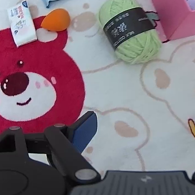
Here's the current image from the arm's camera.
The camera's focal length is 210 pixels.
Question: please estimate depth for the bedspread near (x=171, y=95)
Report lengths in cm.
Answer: 33.1 cm

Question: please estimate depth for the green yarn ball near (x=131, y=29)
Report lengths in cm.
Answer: 28.6 cm

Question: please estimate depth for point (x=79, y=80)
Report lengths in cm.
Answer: 34.0 cm

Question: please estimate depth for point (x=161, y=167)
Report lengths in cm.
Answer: 30.9 cm

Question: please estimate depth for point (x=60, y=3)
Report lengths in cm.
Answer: 36.0 cm

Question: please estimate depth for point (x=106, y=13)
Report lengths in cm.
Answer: 29.9 cm

